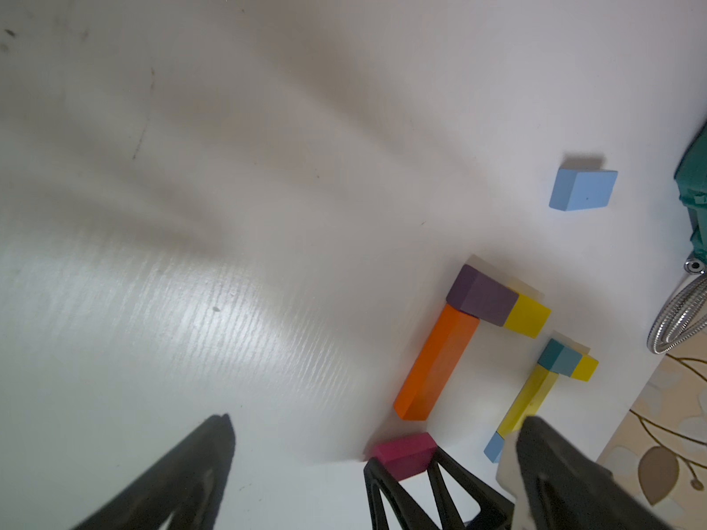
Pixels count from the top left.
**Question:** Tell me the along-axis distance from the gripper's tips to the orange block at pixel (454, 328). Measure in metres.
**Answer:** 0.109m

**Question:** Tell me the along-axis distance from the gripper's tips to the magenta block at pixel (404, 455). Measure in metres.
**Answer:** 0.082m

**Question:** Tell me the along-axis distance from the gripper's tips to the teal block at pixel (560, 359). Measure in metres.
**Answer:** 0.179m

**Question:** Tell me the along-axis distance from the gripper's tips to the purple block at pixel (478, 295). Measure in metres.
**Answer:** 0.118m

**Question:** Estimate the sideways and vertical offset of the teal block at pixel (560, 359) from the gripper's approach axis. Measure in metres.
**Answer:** 0.199m to the right, then 0.142m down

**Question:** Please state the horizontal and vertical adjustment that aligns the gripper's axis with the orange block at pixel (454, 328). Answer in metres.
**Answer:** 0.057m to the right, then 0.047m down

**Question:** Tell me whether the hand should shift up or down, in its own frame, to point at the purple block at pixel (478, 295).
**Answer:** Down

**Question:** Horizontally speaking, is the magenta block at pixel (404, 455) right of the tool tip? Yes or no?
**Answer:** Yes

